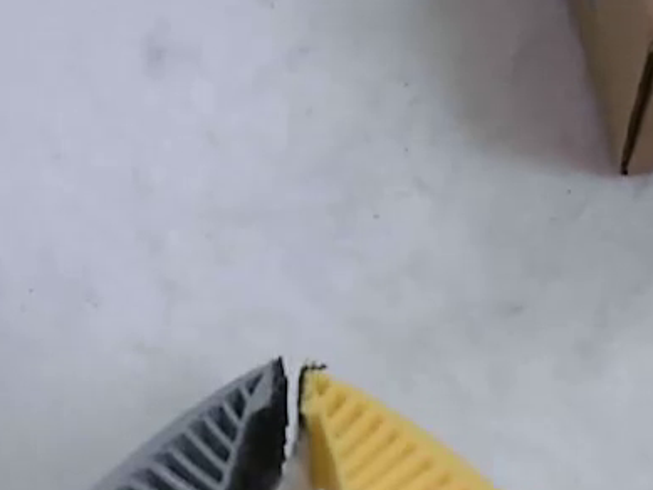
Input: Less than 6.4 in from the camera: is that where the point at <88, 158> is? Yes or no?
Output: No.
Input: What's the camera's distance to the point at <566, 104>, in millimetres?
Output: Close to 182 mm.
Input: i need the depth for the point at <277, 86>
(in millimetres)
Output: I'd estimate 204 mm.
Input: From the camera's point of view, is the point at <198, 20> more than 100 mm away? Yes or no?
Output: Yes.
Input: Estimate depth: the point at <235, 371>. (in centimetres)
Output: About 17.6 cm.
